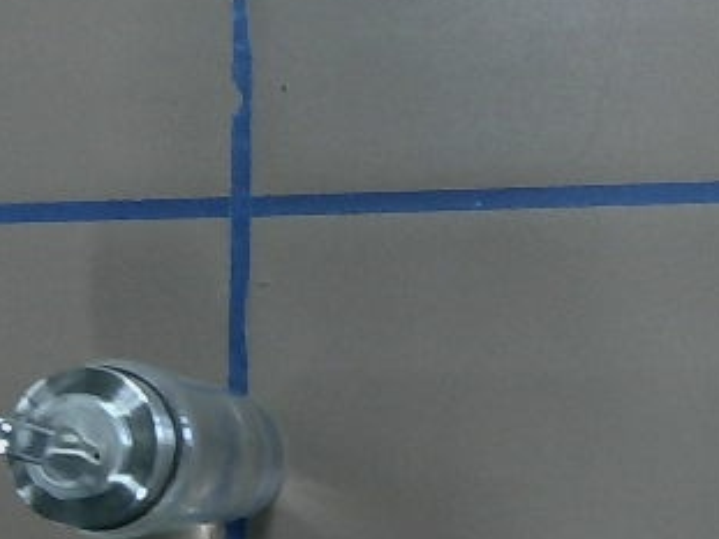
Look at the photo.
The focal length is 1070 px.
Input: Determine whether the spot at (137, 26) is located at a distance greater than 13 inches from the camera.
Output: yes
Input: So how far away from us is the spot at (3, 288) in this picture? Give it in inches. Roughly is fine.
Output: Its depth is about 21 inches.
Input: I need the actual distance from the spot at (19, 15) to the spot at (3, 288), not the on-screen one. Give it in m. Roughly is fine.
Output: ~0.14 metres
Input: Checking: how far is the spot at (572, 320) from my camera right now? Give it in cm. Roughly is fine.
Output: I'd say 49 centimetres.
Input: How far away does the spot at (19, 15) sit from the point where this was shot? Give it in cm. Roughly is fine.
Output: 55 centimetres from the camera.
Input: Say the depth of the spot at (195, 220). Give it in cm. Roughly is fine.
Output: 52 centimetres, roughly.
